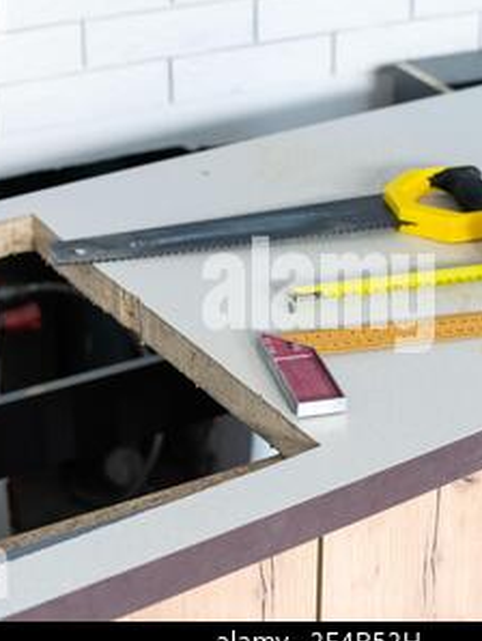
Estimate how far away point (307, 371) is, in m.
1.301
